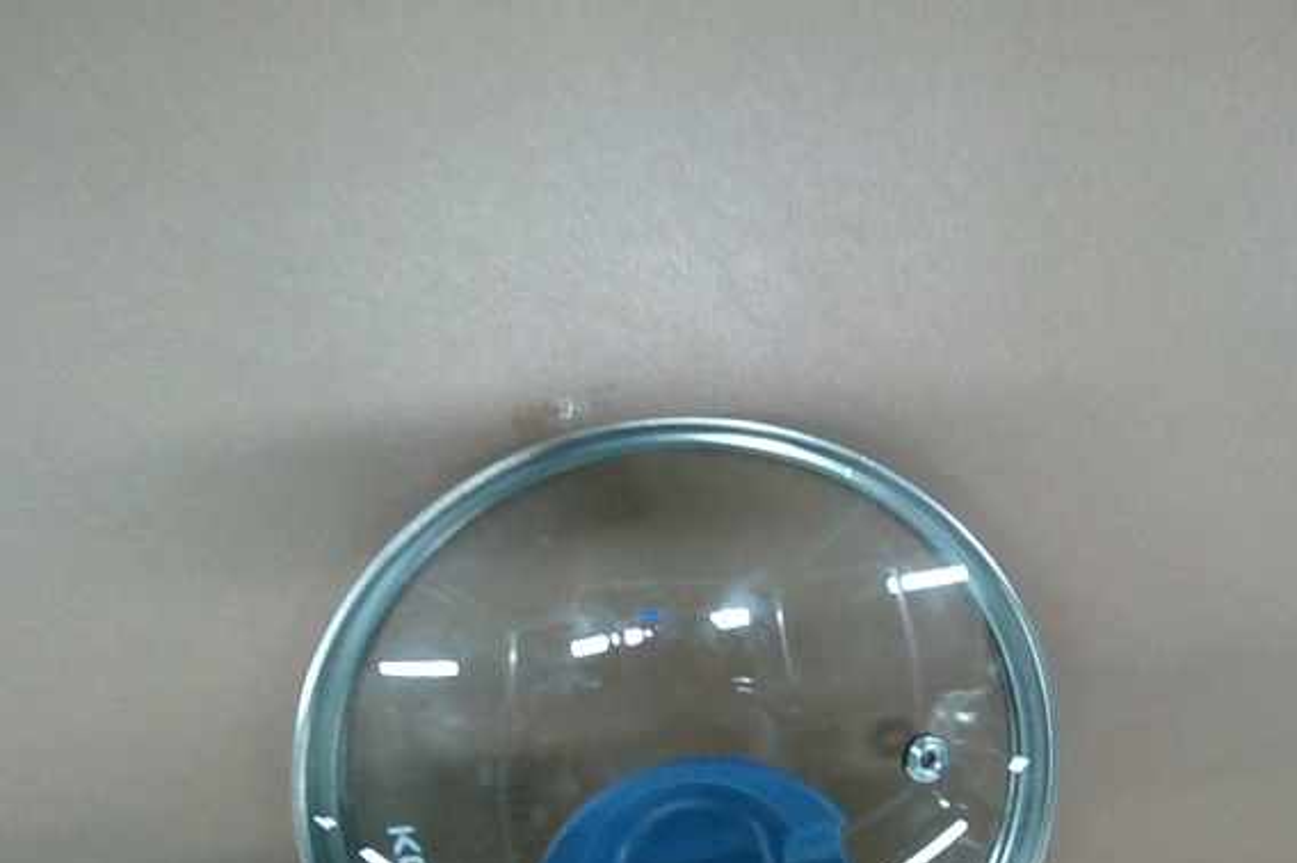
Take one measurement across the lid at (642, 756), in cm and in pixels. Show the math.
Actual size ≈ 17.5 cm
Endpoints: (293, 756), (1058, 756)
Size in the image = 1058 − 293 = 765 px
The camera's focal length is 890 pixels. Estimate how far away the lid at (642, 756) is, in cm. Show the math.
Distance from the camera = focal length × actual size ÷ size in the image = 890 × 17.5 ÷ 765 = 20.4 cm
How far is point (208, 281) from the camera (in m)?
0.17
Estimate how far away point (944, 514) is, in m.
0.20
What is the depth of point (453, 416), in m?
0.18
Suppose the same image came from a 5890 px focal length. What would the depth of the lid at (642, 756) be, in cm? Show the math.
Distance from the camera = focal length × actual size ÷ size in the image = 5890 × 17.5 ÷ 765 = 134.7 cm
